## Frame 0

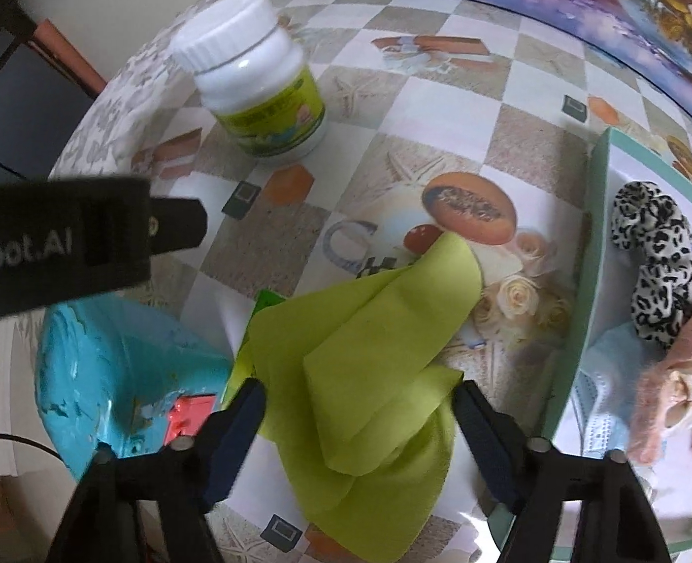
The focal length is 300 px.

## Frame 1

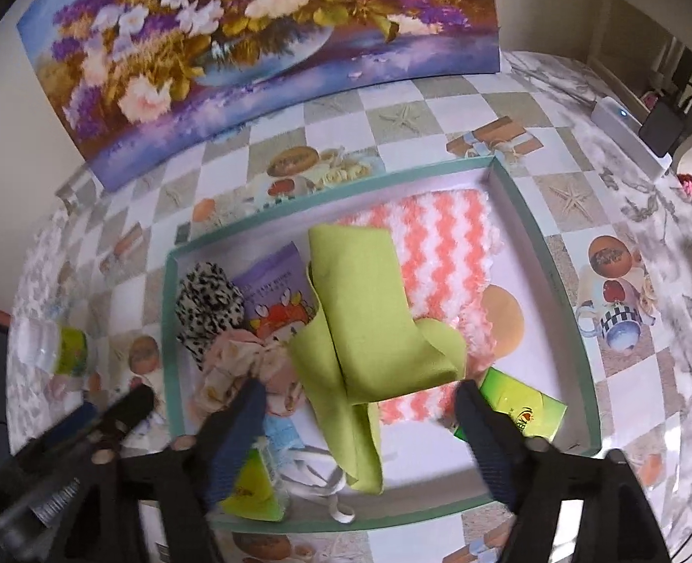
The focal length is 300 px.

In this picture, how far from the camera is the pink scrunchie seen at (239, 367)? 16.5 centimetres
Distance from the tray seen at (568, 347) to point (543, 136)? 21.8 centimetres
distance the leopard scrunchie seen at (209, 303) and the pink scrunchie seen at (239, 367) 6.0 centimetres
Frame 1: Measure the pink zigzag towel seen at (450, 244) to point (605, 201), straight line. 20.8 centimetres
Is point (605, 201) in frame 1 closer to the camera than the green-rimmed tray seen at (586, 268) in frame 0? No
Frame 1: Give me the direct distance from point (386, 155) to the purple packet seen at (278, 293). 15.8 centimetres
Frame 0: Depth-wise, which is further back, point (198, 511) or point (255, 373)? Point (255, 373)
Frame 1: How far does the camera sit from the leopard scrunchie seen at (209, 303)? 19.9 centimetres
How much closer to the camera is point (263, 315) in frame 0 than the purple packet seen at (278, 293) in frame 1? 8.6 centimetres
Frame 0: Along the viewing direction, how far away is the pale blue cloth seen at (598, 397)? 9.2 centimetres
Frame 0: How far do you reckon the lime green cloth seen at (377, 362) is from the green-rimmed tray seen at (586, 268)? 11.3 centimetres
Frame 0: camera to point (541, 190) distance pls 14.0 centimetres
